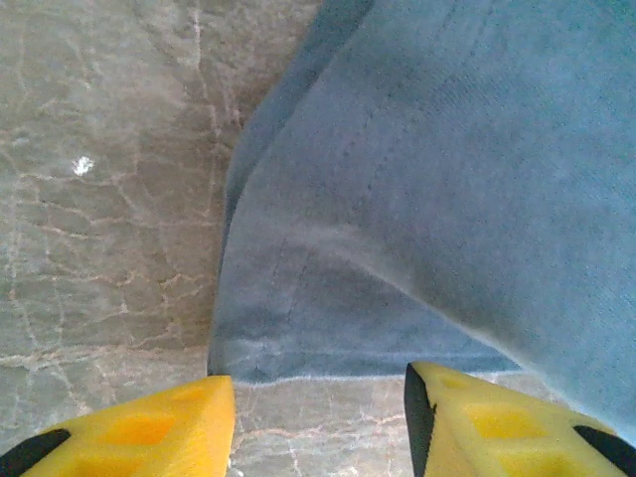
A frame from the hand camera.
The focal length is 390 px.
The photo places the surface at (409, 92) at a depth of 79 millimeters.
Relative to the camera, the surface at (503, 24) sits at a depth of 75 millimeters.
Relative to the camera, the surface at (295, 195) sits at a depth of 84 millimeters.
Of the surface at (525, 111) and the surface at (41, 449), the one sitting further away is the surface at (525, 111).
